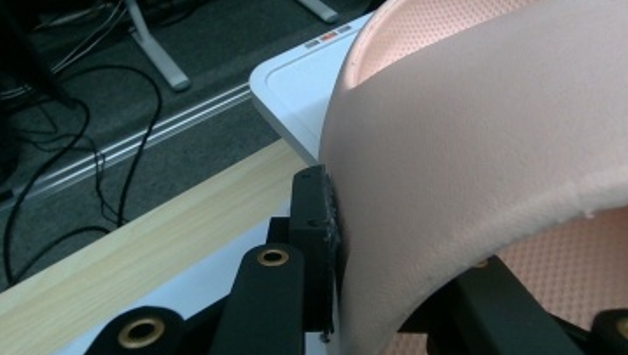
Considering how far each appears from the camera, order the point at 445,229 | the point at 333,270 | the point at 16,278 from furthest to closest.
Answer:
1. the point at 16,278
2. the point at 333,270
3. the point at 445,229

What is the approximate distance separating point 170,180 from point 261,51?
0.70m

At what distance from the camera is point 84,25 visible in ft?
5.64

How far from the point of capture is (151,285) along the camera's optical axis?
1.158 feet

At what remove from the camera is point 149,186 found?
4.000ft

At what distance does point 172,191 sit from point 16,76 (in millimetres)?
809

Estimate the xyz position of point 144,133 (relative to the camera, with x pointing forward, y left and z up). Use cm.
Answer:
(133.8, 60.0, 15.5)

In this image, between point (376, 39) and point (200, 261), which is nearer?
point (376, 39)

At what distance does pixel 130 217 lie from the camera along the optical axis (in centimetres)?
115.9

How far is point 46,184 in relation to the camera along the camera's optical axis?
1225 mm

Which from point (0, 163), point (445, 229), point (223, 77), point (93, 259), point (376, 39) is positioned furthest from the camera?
point (223, 77)

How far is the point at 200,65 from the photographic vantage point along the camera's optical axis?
5.073 ft

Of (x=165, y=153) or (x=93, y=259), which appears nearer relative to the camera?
(x=93, y=259)

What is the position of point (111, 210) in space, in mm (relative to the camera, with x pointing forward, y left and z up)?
(1170, 626, -102)

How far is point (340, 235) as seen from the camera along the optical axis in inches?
3.47

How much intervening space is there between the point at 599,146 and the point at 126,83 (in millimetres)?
1679

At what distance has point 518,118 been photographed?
0.211ft

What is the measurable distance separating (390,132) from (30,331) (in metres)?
0.39

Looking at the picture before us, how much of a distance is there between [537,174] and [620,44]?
0.03m

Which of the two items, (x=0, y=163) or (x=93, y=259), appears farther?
(x=0, y=163)

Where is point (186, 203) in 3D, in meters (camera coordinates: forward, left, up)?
(0.403, 0.135, -0.028)

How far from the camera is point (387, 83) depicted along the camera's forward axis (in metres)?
0.09

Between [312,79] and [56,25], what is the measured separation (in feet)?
6.61
